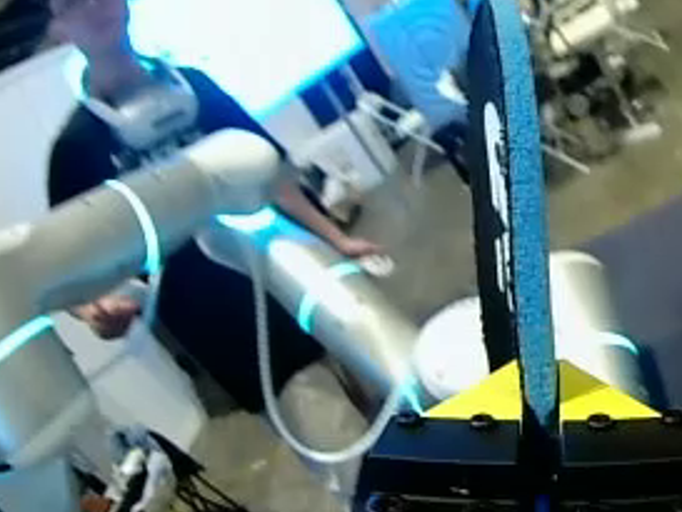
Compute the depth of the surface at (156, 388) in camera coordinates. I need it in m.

3.18 metres.

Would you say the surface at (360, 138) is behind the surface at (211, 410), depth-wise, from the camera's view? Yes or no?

yes

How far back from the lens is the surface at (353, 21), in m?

Estimated at 1.73 metres.

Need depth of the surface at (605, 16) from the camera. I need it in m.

Approximately 2.39 metres.

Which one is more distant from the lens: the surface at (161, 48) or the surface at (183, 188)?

The surface at (161, 48) is the farther one.

